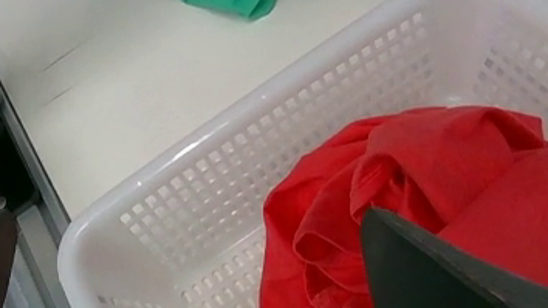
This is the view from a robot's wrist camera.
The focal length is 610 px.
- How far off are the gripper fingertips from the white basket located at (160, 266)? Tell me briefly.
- About 0.306 m straight-line.
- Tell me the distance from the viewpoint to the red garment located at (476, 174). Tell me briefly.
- Around 0.292 m.
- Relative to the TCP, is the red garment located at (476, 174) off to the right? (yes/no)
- Yes
